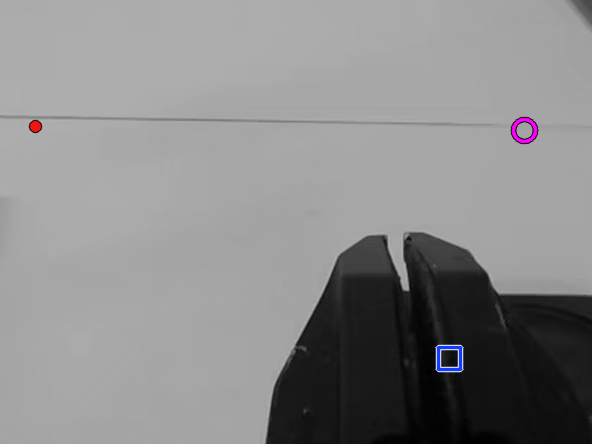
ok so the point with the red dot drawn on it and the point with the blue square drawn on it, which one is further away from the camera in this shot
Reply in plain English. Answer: The point with the red dot drawn on it, it's more distant.
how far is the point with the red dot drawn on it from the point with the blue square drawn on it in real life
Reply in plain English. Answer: Somewhere around 23.6 centimetres.
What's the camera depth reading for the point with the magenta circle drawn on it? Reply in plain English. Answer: Its depth is about 28.7 centimetres.
